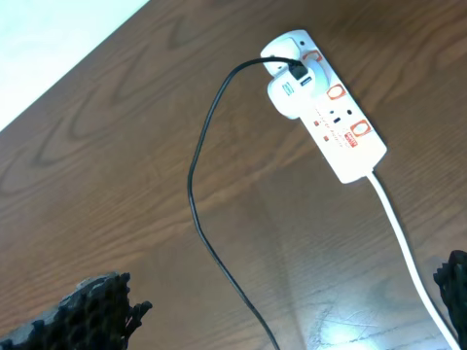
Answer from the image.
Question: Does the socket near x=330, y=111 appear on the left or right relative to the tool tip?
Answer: right

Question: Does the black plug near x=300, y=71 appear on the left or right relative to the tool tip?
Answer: right

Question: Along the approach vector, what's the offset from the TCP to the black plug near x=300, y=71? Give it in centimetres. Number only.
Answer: 30

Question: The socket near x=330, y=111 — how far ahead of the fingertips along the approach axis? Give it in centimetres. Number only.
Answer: 31

